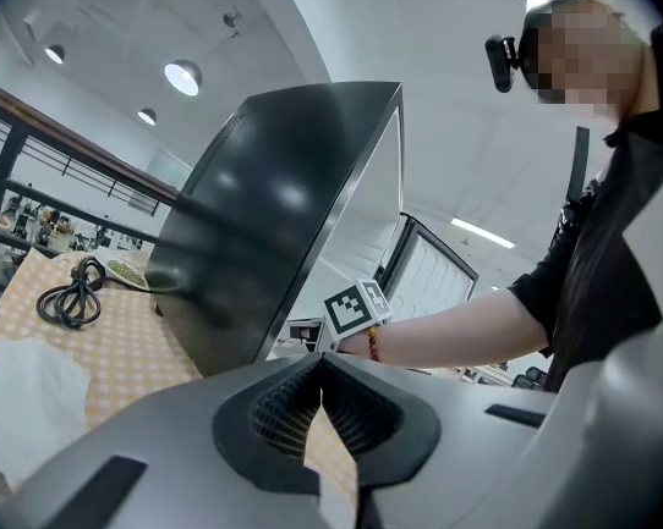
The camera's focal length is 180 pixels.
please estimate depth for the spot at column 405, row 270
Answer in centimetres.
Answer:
53.7
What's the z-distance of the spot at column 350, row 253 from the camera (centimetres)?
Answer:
56.5
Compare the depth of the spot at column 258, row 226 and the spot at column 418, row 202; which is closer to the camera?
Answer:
spot at column 258, row 226
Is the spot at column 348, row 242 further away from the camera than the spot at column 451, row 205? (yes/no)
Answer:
No.
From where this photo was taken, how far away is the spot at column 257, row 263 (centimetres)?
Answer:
18.8
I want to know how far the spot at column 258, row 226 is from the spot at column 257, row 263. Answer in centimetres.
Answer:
4.4
